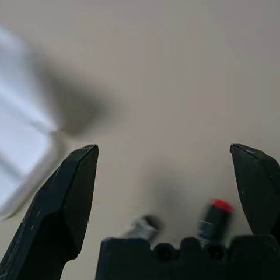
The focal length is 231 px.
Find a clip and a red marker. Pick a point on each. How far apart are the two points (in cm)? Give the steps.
Clip: at (141, 228), depth: about 17.7 cm
Red marker: at (214, 216), depth: about 17.1 cm
Difference across the image: about 5.6 cm
Depth difference = 17.7 - 17.1 = 0.6 cm
Distance = sqrt(difference across the image^2 + depth difference^2) = sqrt(5.6^2 + 0.6^2) = 5.6 cm
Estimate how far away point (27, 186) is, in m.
0.202
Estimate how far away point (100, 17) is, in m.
0.261
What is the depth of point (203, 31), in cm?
23.9
